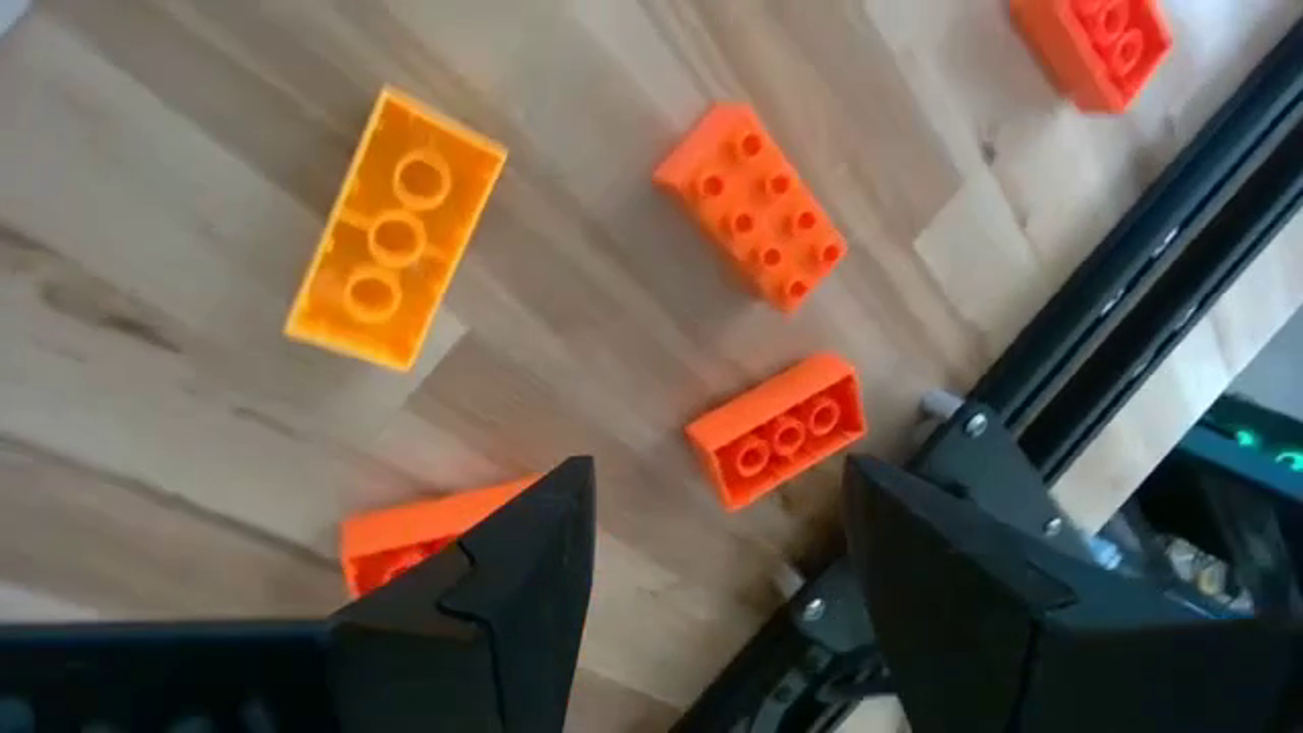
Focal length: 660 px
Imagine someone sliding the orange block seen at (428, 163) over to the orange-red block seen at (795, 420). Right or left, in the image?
Right.
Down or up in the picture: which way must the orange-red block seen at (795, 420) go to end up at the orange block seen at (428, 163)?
Up.
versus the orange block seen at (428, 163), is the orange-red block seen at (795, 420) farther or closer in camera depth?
Farther.
